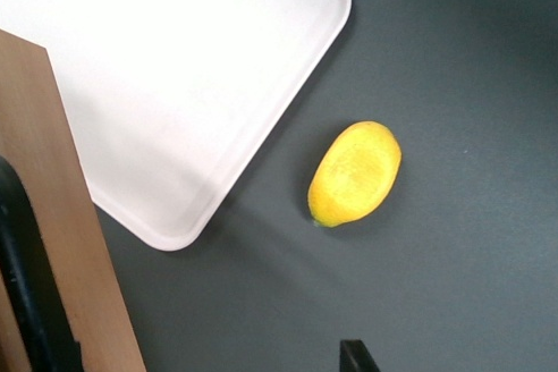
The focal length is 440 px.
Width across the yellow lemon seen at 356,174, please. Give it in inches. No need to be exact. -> 2 in.
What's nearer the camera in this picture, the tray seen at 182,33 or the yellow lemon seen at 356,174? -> The yellow lemon.
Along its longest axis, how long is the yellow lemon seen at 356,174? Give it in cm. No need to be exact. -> 9 cm.
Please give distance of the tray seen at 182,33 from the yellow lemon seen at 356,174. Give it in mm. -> 187 mm.
